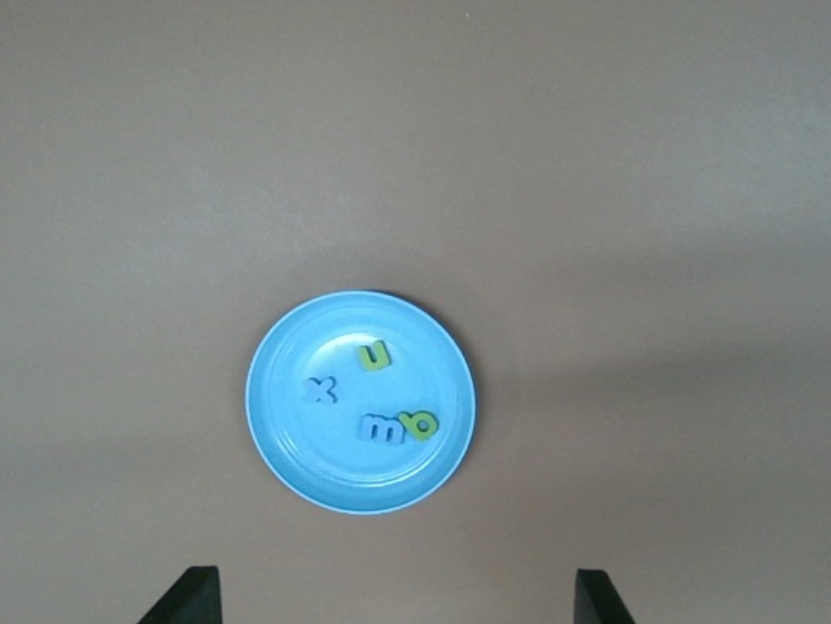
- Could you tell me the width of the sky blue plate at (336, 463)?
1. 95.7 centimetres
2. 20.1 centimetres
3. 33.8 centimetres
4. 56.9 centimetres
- 2
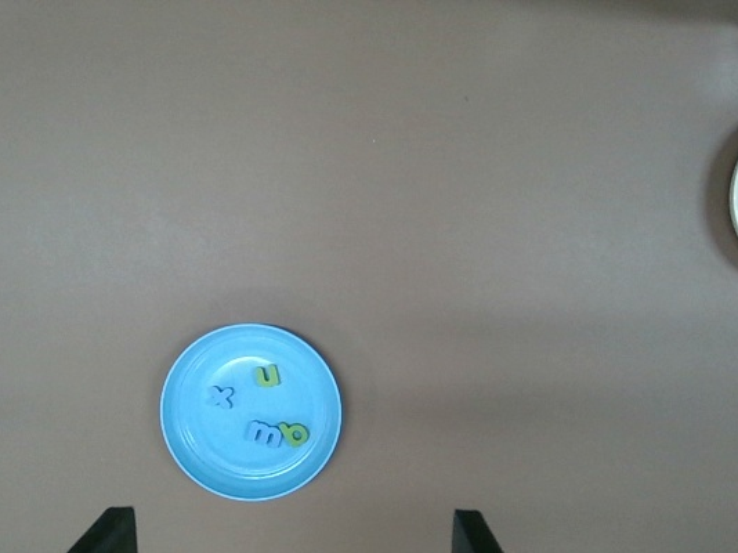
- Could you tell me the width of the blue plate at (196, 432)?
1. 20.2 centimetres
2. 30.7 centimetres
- 1
